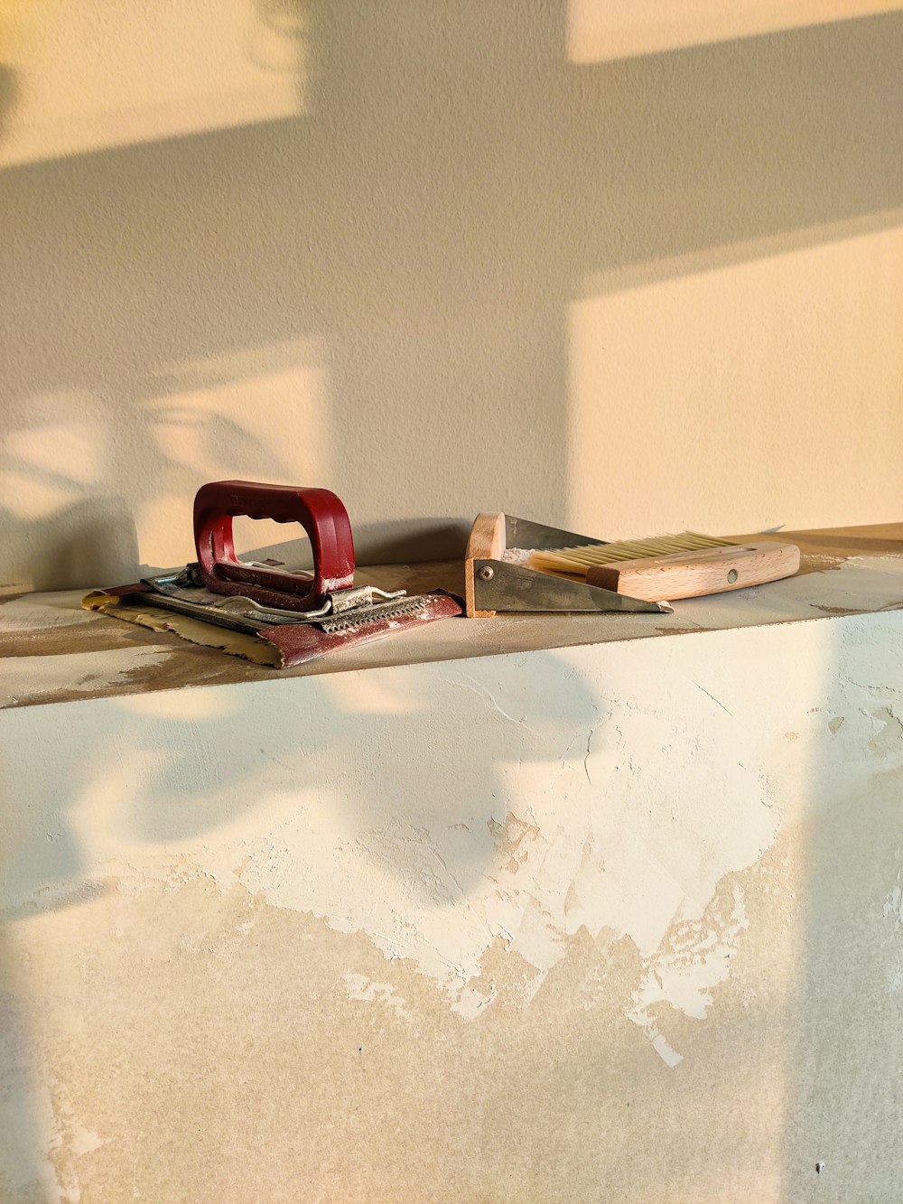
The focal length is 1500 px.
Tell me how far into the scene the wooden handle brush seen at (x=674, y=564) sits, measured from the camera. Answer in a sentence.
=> Measured from the camera, the wooden handle brush seen at (x=674, y=564) is 1.041 m away.
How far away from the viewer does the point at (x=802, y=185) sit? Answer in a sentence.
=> The photo places the point at (x=802, y=185) at a depth of 1.252 m.
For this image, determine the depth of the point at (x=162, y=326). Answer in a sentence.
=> The z-distance from the camera to the point at (x=162, y=326) is 1.124 m.
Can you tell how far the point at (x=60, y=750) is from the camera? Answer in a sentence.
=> The camera is separated from the point at (x=60, y=750) by 0.872 m.
